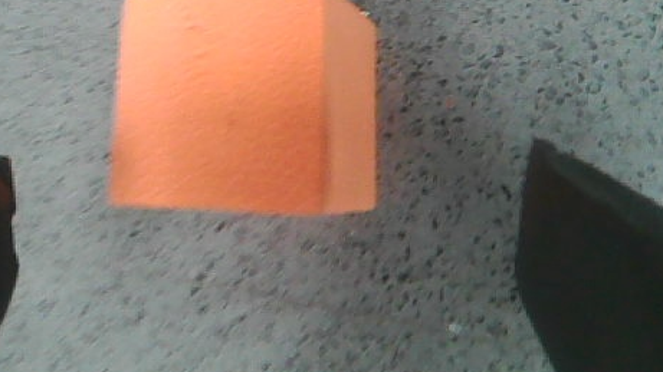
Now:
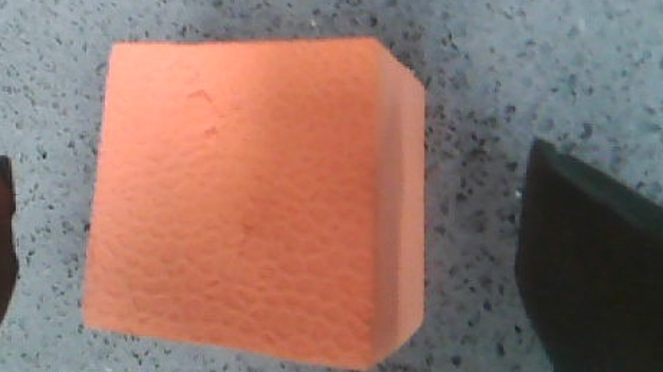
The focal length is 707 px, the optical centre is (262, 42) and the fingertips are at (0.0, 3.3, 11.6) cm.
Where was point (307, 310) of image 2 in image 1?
[272, 177]
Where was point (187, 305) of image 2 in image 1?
[187, 181]
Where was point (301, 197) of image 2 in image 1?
[269, 97]
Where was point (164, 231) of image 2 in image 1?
[169, 130]
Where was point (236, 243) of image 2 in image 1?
[222, 134]
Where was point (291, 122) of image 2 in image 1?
[261, 44]
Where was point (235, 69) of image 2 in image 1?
[220, 8]
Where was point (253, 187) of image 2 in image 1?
[234, 93]
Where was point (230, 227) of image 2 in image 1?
[218, 123]
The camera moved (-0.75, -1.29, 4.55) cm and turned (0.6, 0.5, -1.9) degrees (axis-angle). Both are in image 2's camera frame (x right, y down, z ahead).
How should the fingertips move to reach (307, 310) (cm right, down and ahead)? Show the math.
Same point in image 1: (272, 177)
Lens distortion: small
With the camera's turn undone = (272, 177) rotated by (-0.6, -0.5, 1.9) degrees = (261, 185)
Disparity in y = 185 - 310 = -125 px
Pixels from centre = 185 - 42 = 143 px
Depth = (focal length * move down - pixels from centre * move ahead) / disparity = (707 * (-1.29) - 143 * 4.55) / (-125) = (-912.03 - 650.65) / (-125) = -1562.68 / (-125) = 12.5 cm
Right of the camera = (x - centre x) * depth / focal length = (307 - 262) * 12.5 / 707 = 0.8 cm
Down from the camera = (y - centre y) * depth / focal length = (310 - 42) * 12.5 / 707 = 4.7 cm
From the fingertips = (right, down, depth) - fingertips = (0.8, 4.7, 12.5) - (0.0, 3.3, 11.6) = (0.8, 1.4, 0.9) cm
Between the fingers? maybe
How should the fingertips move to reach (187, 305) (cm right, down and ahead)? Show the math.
Same point in image 1: (187, 181)
Lens distortion: small
With the camera's turn undone = (187, 181) rotated by (-0.6, -0.5, 1.9) degrees = (176, 186)
Disparity in y = 186 - 305 = -119 px
Pixels from centre = 186 - 42 = 144 px
Depth = (focal length * move down - pixels from centre * move ahead) / disparity = (707 * (-1.29) - 144 * 4.55) / (-119) = (-912.03 - 655.2) / (-119) = -1567.23 / (-119) = 13.2 cm
Right of the camera = (x - centre x) * depth / focal length = (187 - 262) * 13.2 / 707 = -1.4 cm
Down from the camera = (y - centre y) * depth / focal length = (305 - 42) * 13.2 / 707 = 4.9 cm
From the fingertips = (right, down, depth) - fingertips = (-1.4, 4.9, 13.2) - (0.0, 3.3, 11.6) = (-1.4, 1.6, 1.6) cm
Between the fingers? no
